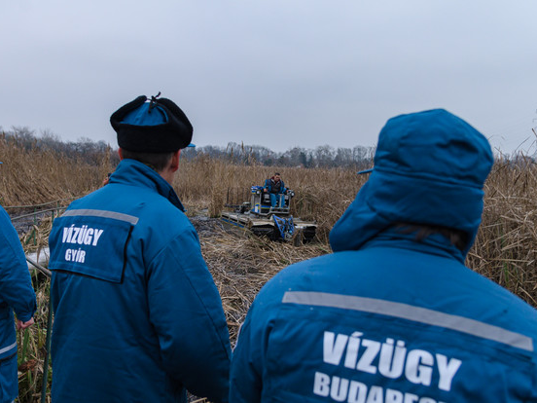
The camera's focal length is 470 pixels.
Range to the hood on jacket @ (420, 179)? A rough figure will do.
Roughly 119 centimeters.

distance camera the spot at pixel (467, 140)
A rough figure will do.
The spot at pixel (467, 140) sits about 120 centimeters away.

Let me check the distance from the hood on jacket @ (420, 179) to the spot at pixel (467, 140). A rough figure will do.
They're about 16 centimeters apart.

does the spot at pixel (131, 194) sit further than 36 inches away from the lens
yes

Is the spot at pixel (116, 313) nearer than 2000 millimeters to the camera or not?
yes

